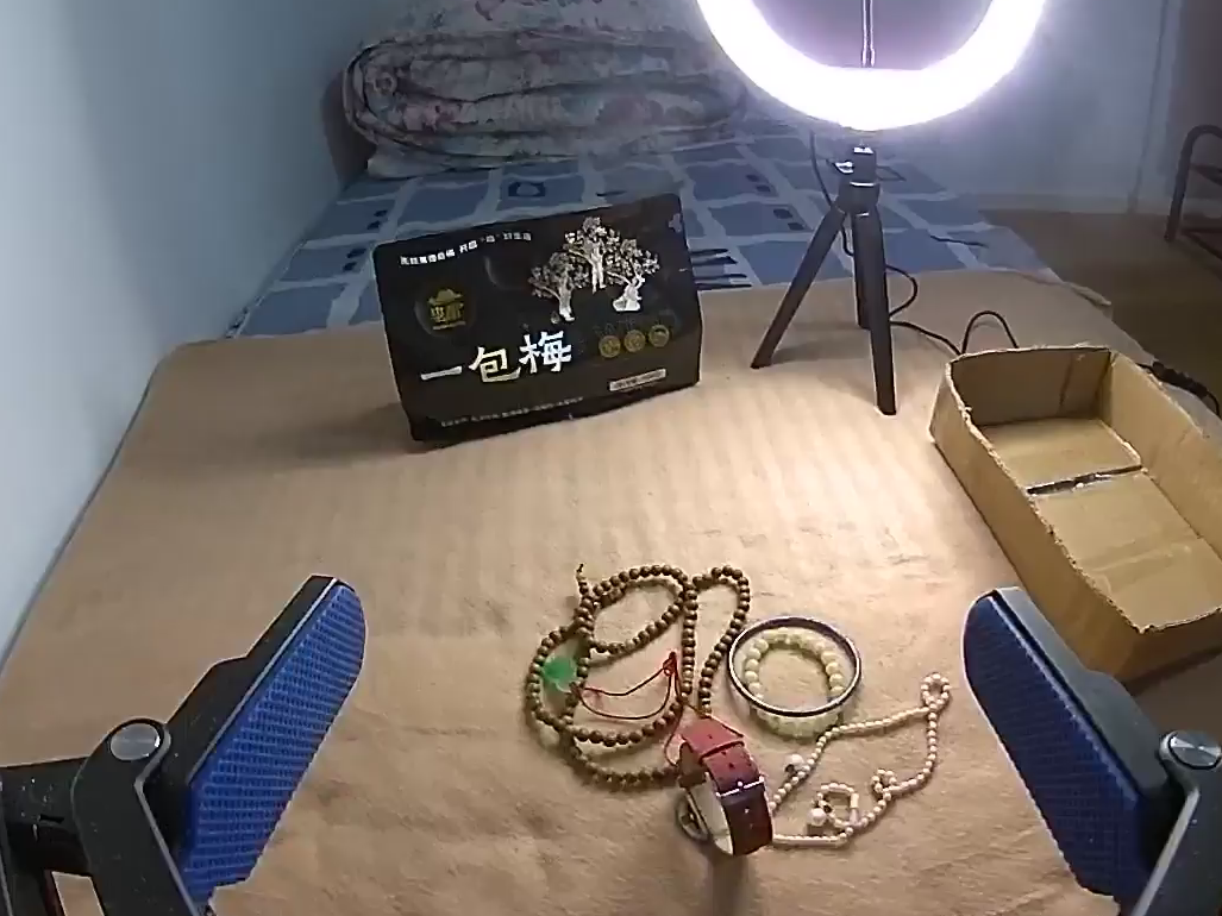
Query: To pick up the black snack bag @ x=537, y=321, how wide is it across in centimetres? No need to be exact. Just the number.
Result: 15
Query: Along whichever side is longest, how long is the black snack bag @ x=537, y=321 in centimetres? No need to be exact. Just the number.
Result: 24
Query: which one closer to camera, the red-strap watch @ x=724, y=782 or the folded quilt @ x=537, y=71?
Result: red-strap watch
Query: Where along the depth axis is the tan blanket @ x=442, y=535, counting from the camera in centimetres? No need to be exact. Just the number.
Result: 46
